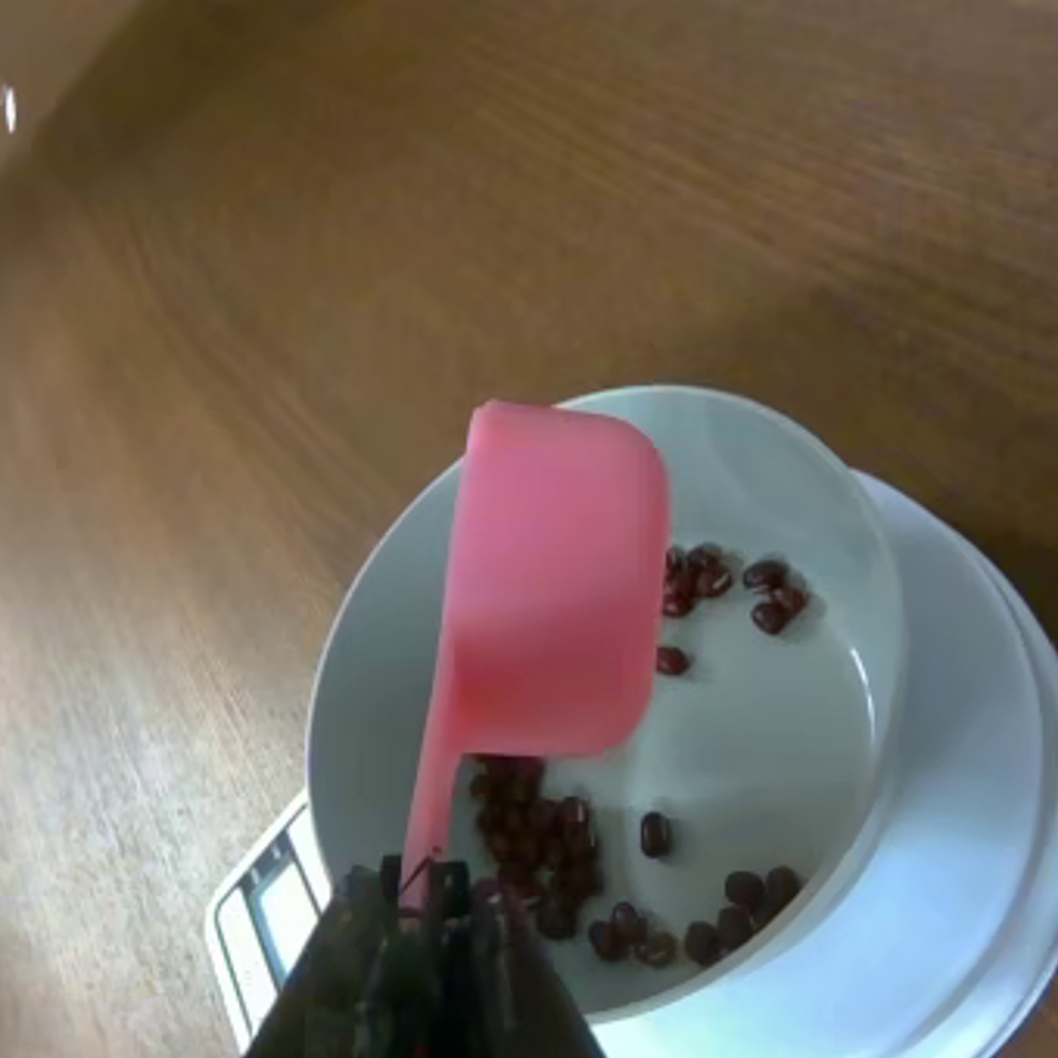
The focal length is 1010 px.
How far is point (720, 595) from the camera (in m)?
0.221
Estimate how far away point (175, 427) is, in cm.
48.1
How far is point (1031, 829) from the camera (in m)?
0.173
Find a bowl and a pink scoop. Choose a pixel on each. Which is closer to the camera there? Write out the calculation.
Bowl: pixel (748, 757), depth ~ 20.1 cm
Pink scoop: pixel (574, 695), depth ~ 11.8 cm
Depths: 11.8 < 20.1
Answer: pink scoop
